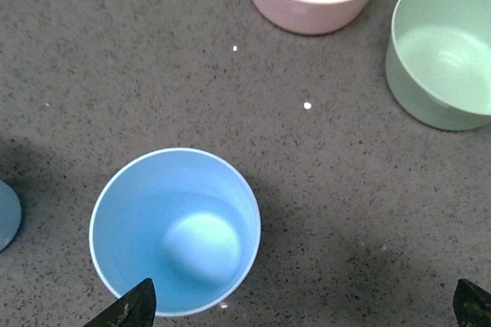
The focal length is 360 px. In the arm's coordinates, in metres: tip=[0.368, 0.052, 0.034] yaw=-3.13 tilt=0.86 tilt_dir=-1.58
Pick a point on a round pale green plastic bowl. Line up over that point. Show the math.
Round pale green plastic bowl: at (473, 59)
Where the gripper would land: (272, 313)
Gap right in the image ≈ 0.156 m
Gap up in the image ≈ 0.196 m
Image right, in the arm's axes = (cos(yaw), sin(yaw)) = (cos(-3.13), sin(-3.13)) = (-1.000, -0.012)
Image up, in the arm's axes = (-sin(yaw), cos(yaw)) = (0.012, -1.000)
Move = gap right × image right + gap up × image up = 0.156 × (-1.000, -0.012) + 0.196 × (0.012, -1.000) = (-0.154, -0.198) m
Target = tip + move = (0.368, 0.052) + (-0.154, -0.198) = (0.214, -0.146) m
Distance to move = √((-0.154)² + (-0.198)²) = 0.251 m
Lined up already (within 0.02 m)? 0.251 ≥ 0.02, so no
